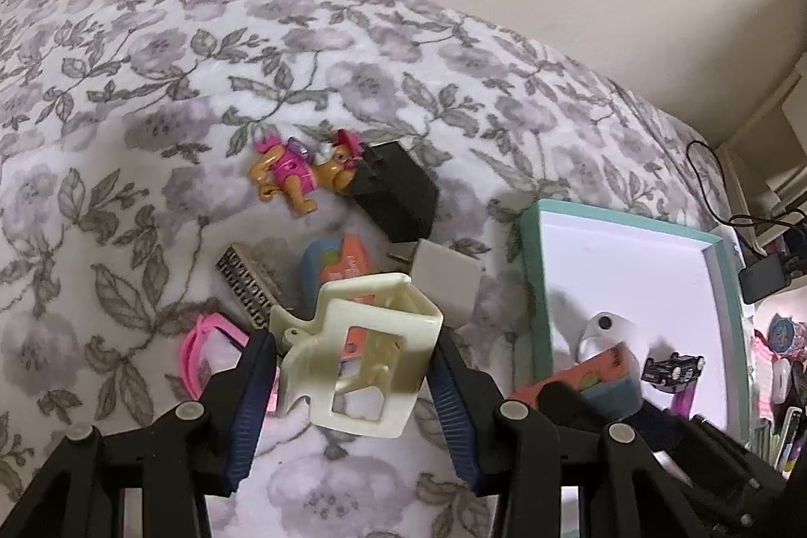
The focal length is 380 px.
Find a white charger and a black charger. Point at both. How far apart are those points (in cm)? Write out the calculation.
White charger: at (445, 281), depth ≈ 20.9 cm
Black charger: at (399, 188), depth ≈ 20.8 cm
Gap across the image ≈ 5.8 cm
Depth gap = 20.9 − 20.8 = 0.1 cm
Straight-line distance = √(gap across the image² + depth gap²) = √(5.8² + 0.1²) = 5.8 cm
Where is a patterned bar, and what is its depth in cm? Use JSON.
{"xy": [250, 287], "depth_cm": 19.9}
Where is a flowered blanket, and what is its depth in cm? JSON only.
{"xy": [39, 188], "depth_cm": 22.2}
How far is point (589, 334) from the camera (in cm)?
20.4
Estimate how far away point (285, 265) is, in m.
0.227
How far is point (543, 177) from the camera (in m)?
0.285
